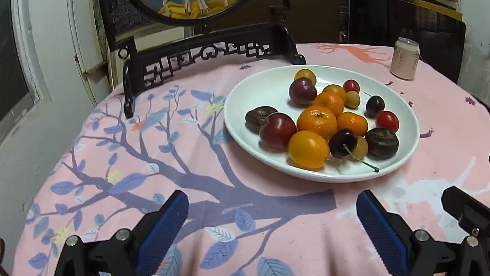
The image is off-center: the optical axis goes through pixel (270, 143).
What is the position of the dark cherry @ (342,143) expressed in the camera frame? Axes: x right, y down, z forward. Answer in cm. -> (6.6, 1.2, 18.9)
